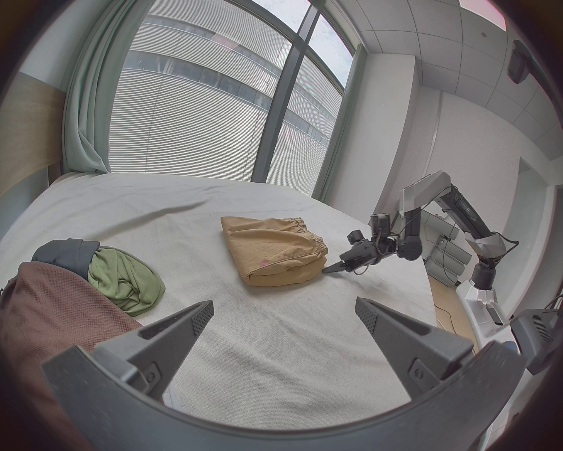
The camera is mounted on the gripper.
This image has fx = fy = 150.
- please estimate depth for the point at 266,210
(Unit: centimetres) Answer in a sentence.
- The camera is 69.1 cm from the point at 266,210.
- Give me the depth of the point at 400,172. (Unit: centimetres) Tell me briefly.
- 199.1 cm, roughly.
- depth of the point at 359,207
(Unit: centimetres) Tell me briefly.
- 194.0 cm from the camera.
- Which object lies further away from the lens, the point at 365,181 or the point at 258,353? Answer in a sentence.
- The point at 365,181 is the farther one.
- How far away does the point at 414,261 sit from the point where this was shot? (Unit: centimetres) Answer in a sentence.
- It's about 65.4 cm away.
- Report the point-to-point distance between the point at 359,207 and the point at 414,261. (Unit: centimetres) Tell me briefly.
- 140.5 cm
- distance camera the point at 297,331
(Unit: centimetres) Answer in a sentence.
- The point at 297,331 sits about 21.4 cm away.
